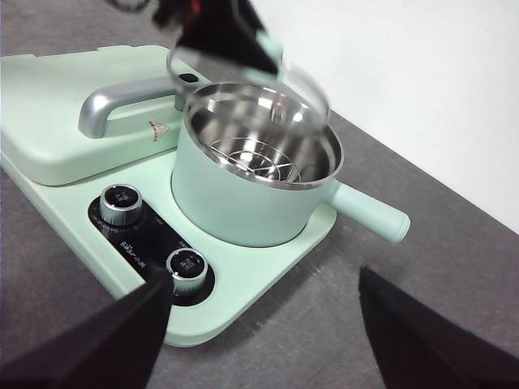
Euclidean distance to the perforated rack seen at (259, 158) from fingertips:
11.2 inches
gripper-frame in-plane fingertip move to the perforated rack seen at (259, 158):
left by 0.3 inches, down by 1.5 inches
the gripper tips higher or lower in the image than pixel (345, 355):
higher
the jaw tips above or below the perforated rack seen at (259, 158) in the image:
below
